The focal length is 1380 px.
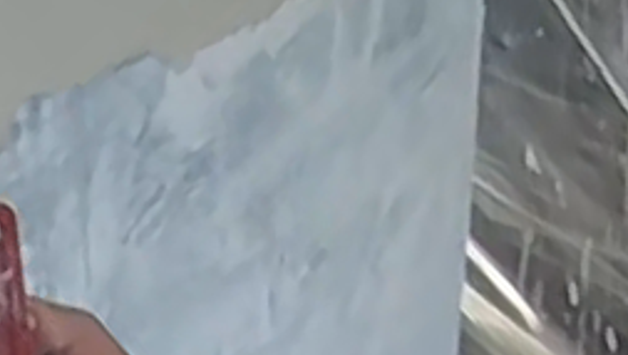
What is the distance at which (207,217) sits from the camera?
58.1 centimetres

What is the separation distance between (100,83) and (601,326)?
0.701 m

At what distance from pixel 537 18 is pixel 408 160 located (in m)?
0.236

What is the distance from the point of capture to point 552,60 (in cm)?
95.3

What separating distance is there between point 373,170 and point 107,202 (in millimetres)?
222

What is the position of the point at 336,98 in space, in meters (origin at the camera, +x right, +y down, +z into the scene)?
(0.010, -0.037, 0.651)

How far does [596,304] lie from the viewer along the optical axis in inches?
43.06

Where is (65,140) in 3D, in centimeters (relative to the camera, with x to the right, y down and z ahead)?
(-8.7, -1.3, 48.2)

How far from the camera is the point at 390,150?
2.368ft

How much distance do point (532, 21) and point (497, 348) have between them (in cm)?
36.2

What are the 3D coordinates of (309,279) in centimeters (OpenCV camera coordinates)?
(-0.2, 4.9, 67.1)

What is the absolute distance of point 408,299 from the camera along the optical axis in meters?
0.790

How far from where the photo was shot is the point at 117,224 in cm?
52.6

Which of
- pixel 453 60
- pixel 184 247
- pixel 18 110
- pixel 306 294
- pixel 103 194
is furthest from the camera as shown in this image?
pixel 453 60

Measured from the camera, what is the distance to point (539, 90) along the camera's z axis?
0.975 m

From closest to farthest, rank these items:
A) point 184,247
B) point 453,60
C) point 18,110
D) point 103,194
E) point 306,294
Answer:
point 18,110, point 103,194, point 184,247, point 306,294, point 453,60

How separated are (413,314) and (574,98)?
0.782 ft

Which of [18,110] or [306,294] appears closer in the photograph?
[18,110]

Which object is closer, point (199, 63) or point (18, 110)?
point (18, 110)

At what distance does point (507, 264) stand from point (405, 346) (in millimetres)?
325

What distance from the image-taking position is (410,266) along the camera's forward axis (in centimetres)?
78.6

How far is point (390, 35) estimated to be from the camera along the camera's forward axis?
2.232ft
